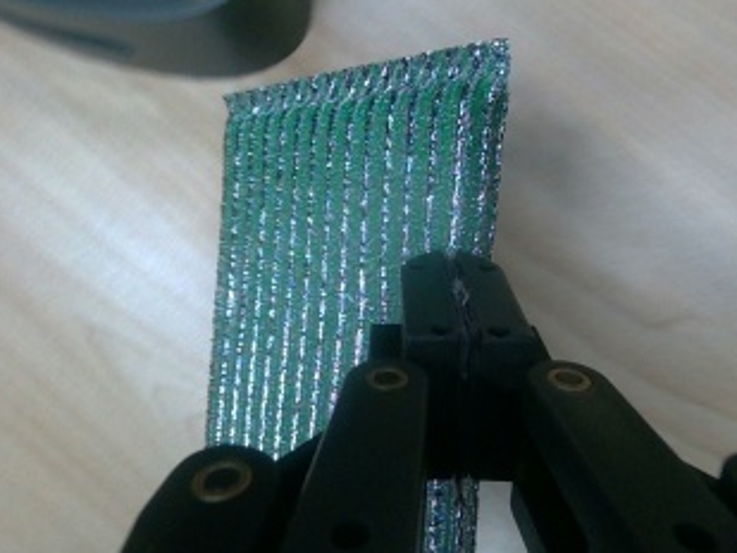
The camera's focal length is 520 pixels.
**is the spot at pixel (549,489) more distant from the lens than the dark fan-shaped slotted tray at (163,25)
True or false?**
false

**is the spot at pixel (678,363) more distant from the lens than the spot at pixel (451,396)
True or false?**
true

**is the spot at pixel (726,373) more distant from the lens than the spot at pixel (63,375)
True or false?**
false

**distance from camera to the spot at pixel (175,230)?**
The spot at pixel (175,230) sits about 0.176 metres away.

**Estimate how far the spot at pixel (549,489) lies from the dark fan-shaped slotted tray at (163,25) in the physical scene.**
I'd say 0.139 metres.

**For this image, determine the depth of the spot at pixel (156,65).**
Estimated at 0.169 metres.

